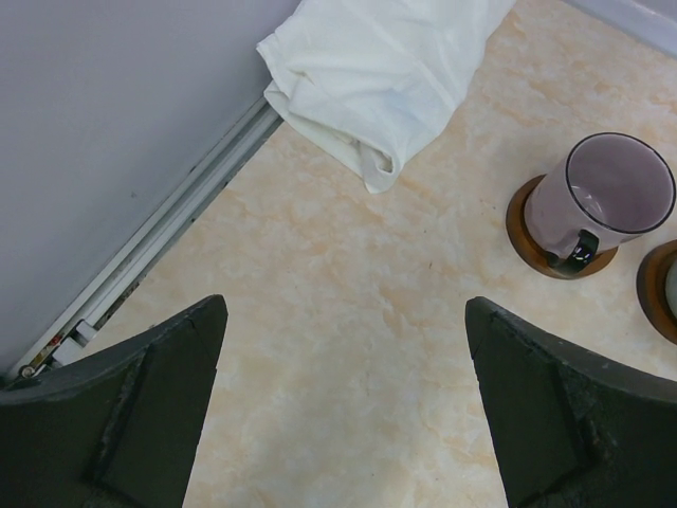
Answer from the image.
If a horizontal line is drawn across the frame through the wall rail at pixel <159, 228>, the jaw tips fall below it.
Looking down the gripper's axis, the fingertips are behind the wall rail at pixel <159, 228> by 203 millimeters.
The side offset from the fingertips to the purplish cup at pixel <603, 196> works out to 243 millimeters to the right.
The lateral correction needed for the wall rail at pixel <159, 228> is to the left.
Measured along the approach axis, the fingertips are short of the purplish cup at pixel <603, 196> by 214 millimeters.
